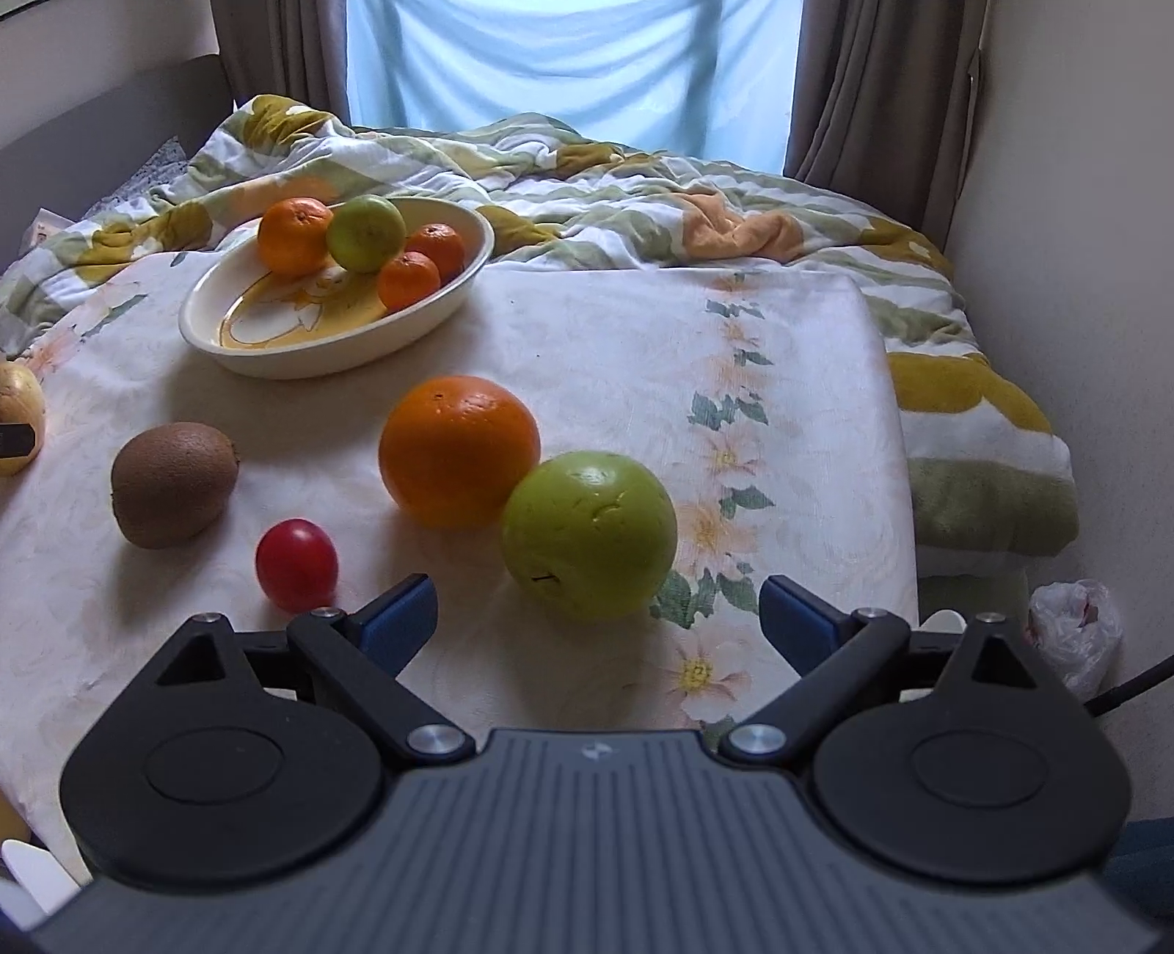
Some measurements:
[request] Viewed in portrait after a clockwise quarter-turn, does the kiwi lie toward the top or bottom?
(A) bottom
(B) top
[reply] B
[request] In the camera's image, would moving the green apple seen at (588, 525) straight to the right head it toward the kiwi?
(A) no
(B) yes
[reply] A
